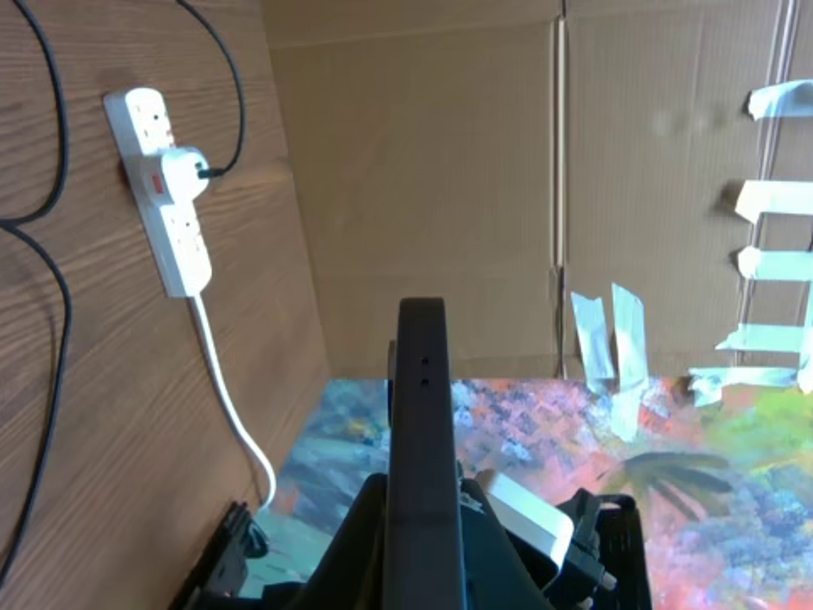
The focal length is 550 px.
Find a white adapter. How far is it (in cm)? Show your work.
Position in the image: (163, 168)
Endpoints: (140, 89), (205, 285)
Apparent size = √((205 − 140)² + (285 − 89)²) = 206 px
Actual size ≈ 20.4 cm
Distance from the camera = focal length × actual size / apparent size = 550 × 20.4 / 206 = 54.5 cm
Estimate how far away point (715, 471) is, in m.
1.085
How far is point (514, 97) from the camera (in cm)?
84.0
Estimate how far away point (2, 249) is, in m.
0.395
